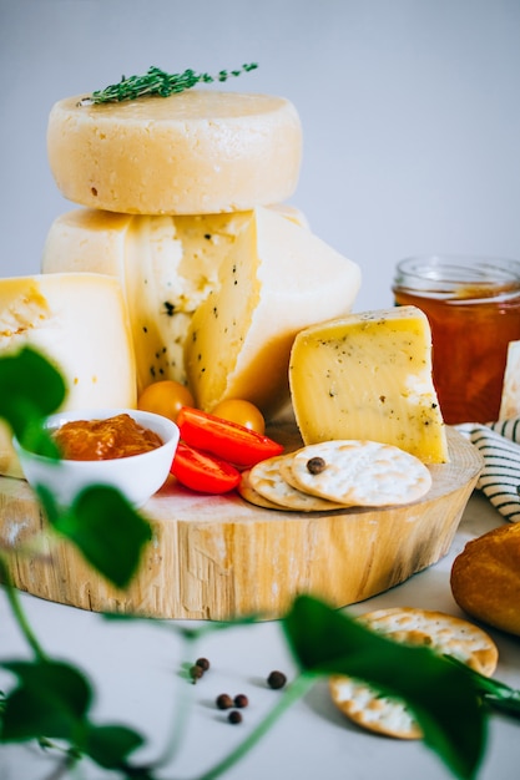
The thyme sprig at pixel x=158, y=84 and the sliced cherry tomato at pixel x=225, y=437 sit about 22cm from each other.
Comparing the thyme sprig with the white ceramic bowl, the object at greater depth is the thyme sprig.
The photo places the sliced cherry tomato at pixel x=225, y=437 at a depth of 70cm.
The 3D distance between the white ceramic bowl at pixel x=104, y=471 and point x=173, y=648 comes to 9cm.
The camera is separated from point x=465, y=563 by 66cm.
